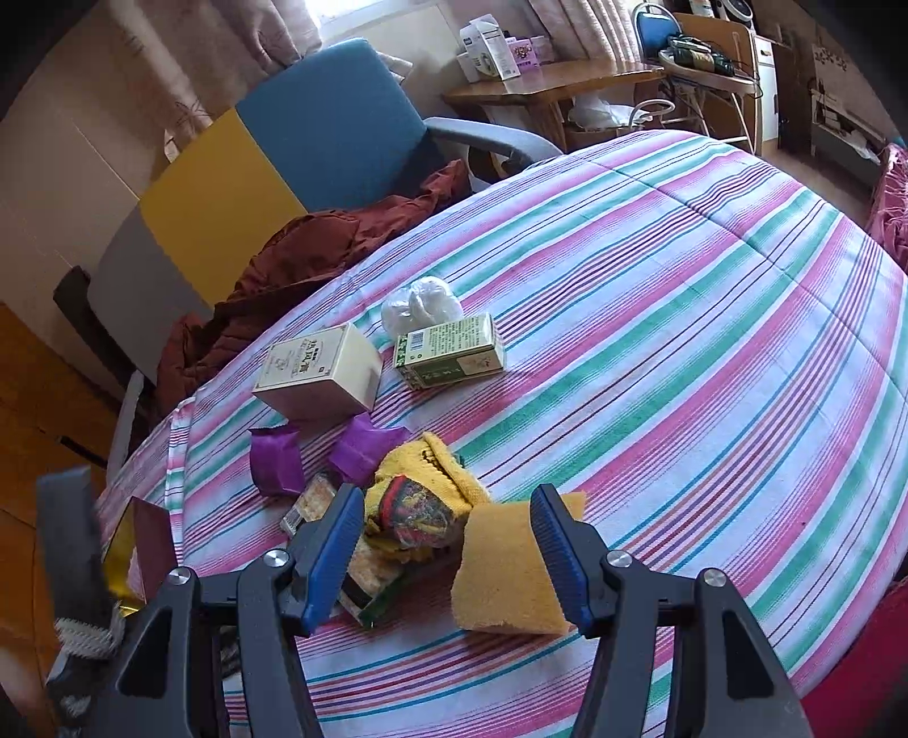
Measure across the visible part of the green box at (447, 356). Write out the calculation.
Real size ≈ 4.2 cm
Opposite edges: (440, 324), (454, 383)
Size in the image = √((454 - 440)² + (383 - 324)²) = 61 px
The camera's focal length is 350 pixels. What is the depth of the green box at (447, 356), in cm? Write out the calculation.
Distance = focal length × real size / size in the image = 350 × 4.2 / 61 = 24.1 cm
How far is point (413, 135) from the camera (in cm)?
69.1
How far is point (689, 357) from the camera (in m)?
0.182
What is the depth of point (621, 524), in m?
0.155
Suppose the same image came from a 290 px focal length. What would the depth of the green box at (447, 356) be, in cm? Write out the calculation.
Distance = focal length × real size / size in the image = 290 × 4.2 / 61 = 20.0 cm
